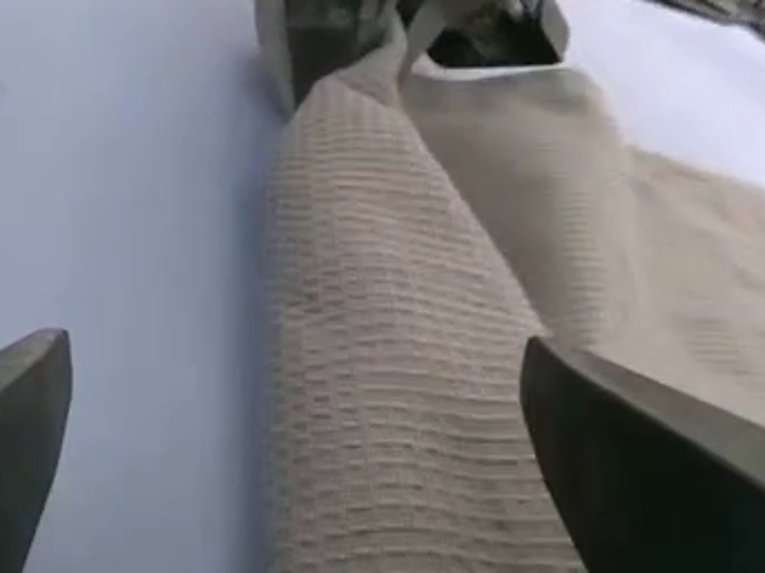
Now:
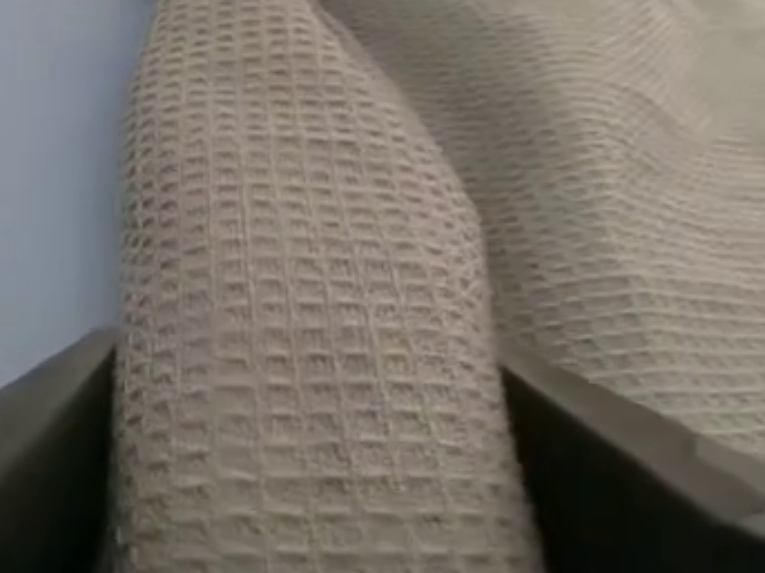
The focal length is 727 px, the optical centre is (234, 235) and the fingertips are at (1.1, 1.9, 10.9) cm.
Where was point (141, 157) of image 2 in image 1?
[303, 244]
